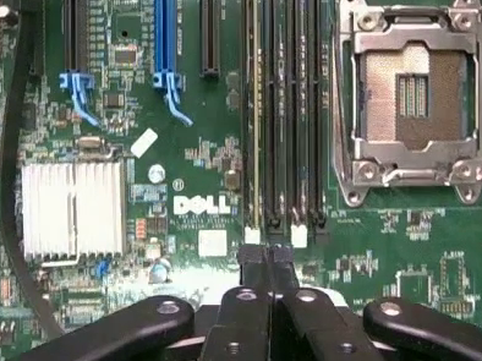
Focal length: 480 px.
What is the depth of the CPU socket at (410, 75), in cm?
22.5
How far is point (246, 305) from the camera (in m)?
0.104
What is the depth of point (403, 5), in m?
0.229
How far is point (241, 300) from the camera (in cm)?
10.7
